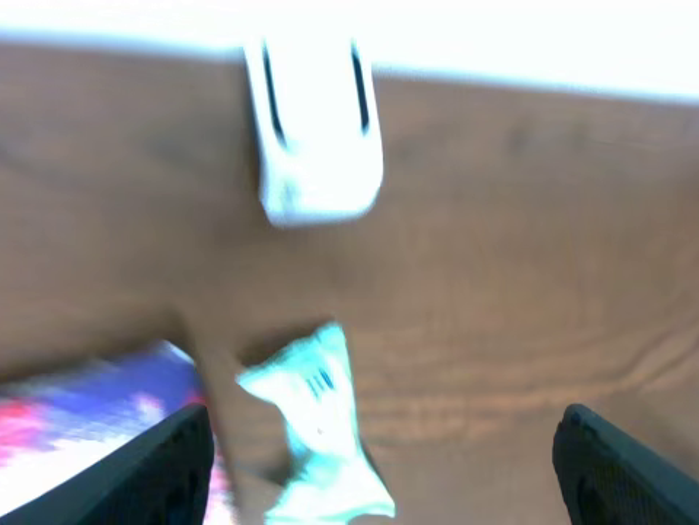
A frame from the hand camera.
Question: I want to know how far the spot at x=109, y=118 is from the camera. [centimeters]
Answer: Its depth is about 37.3 centimeters.

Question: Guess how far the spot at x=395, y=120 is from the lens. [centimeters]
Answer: Somewhere near 45.1 centimeters.

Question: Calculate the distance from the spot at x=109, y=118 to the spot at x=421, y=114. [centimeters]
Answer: roughly 27.2 centimeters

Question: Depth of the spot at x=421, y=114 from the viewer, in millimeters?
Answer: About 463 millimeters.

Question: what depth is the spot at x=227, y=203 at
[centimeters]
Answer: 37.2 centimeters.

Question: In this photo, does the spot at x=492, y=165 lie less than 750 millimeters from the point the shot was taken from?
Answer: Yes.

